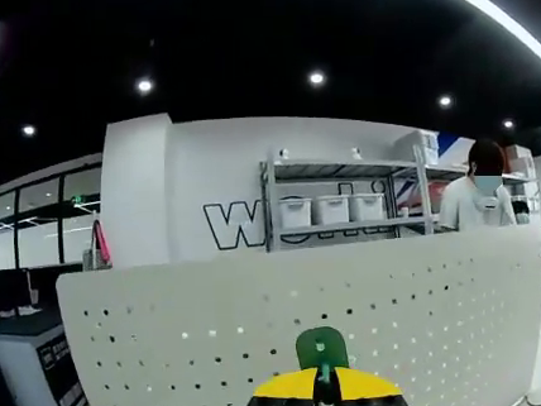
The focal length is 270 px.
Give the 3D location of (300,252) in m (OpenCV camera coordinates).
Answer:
(0.026, 0.043, 0.232)

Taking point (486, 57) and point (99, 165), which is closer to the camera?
point (486, 57)

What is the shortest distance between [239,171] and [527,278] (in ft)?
8.572

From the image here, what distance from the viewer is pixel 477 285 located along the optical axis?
253 millimetres

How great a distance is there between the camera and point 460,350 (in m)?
0.235

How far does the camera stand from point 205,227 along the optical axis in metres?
2.601

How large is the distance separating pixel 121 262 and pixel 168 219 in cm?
61.5

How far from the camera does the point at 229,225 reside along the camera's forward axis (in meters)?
2.635

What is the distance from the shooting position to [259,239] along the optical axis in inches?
104.41

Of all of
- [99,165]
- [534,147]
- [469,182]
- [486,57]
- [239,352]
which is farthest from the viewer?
[534,147]

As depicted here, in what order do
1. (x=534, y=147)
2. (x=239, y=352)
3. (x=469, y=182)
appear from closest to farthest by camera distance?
(x=239, y=352) → (x=469, y=182) → (x=534, y=147)

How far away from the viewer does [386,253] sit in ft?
0.795

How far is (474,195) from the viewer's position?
1.272 metres

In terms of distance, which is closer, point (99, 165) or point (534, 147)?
point (99, 165)

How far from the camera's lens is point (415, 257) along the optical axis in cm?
24.6

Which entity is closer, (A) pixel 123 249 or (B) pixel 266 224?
(A) pixel 123 249

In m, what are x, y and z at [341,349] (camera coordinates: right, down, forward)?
(0.033, 0.070, 0.111)

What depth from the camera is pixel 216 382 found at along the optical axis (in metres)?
0.202

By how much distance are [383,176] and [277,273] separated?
297.7cm

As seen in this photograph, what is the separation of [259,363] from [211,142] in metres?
2.740

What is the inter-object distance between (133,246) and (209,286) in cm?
237.3

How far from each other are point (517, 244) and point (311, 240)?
2453 mm

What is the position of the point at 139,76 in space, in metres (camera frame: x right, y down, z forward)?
(-1.393, -1.332, 2.313)
